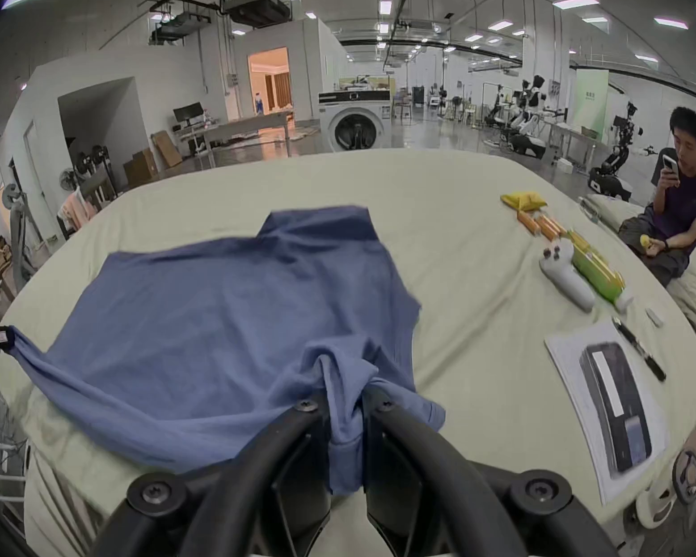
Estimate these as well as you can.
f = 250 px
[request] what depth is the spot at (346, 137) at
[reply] 199.0 cm
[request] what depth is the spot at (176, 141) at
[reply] 452.6 cm
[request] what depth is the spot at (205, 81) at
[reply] 447.7 cm
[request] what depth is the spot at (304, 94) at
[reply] 540.4 cm
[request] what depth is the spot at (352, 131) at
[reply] 196.7 cm
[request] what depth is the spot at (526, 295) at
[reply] 30.6 cm
